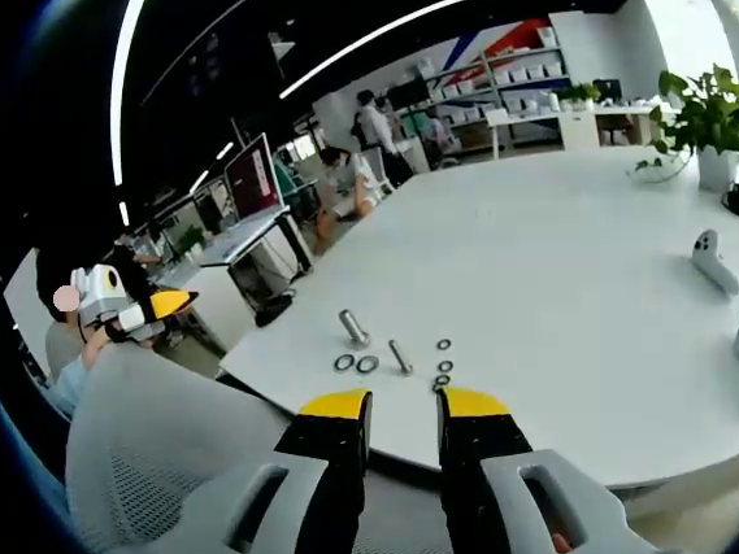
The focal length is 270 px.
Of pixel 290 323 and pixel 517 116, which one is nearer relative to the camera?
pixel 290 323

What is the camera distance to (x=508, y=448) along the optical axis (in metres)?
0.060

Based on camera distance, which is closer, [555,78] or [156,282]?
[156,282]

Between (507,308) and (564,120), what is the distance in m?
2.934

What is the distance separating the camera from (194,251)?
291.3 centimetres

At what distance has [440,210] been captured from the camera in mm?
778

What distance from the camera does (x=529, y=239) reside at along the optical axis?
0.474 meters

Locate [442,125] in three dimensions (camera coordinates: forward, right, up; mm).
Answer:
(4280, 1270, 2740)

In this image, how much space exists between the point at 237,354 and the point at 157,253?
176.05 inches

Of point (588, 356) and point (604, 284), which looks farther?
point (604, 284)

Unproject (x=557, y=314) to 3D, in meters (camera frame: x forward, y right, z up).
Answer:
(0.303, 0.250, -0.053)

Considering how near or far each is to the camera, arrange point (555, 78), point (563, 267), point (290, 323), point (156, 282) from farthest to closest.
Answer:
point (555, 78)
point (156, 282)
point (290, 323)
point (563, 267)

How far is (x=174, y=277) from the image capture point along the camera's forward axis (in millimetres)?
2371

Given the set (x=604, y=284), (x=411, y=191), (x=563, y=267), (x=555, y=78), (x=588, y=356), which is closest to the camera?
(x=588, y=356)

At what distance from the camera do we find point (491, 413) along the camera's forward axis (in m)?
0.077

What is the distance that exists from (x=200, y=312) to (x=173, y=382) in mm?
1918

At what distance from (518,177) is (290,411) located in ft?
3.015

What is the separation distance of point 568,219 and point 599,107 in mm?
3159

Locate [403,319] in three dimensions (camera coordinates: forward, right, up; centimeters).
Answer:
(44.0, 5.4, -7.0)

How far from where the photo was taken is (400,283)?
53.7 centimetres

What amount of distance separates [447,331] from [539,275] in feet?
0.590

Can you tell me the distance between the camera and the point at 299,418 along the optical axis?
0.083m

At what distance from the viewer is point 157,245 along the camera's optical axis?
11.930ft
